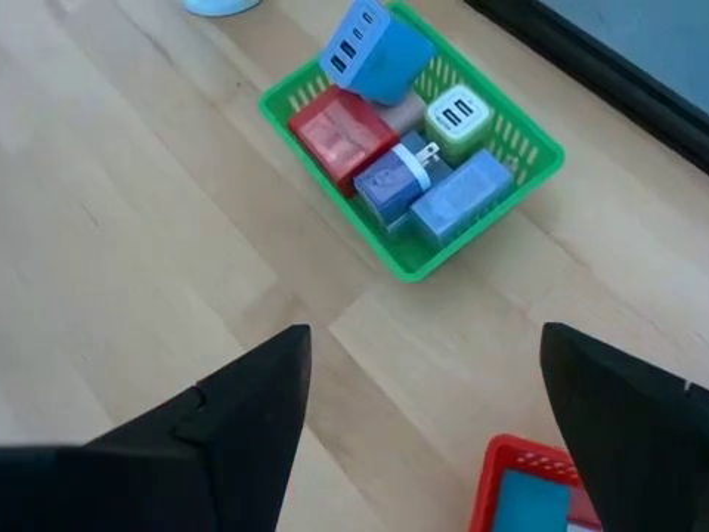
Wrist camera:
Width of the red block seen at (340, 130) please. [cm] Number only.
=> 4
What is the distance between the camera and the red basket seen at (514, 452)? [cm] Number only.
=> 23
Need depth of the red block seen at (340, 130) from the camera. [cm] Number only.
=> 28
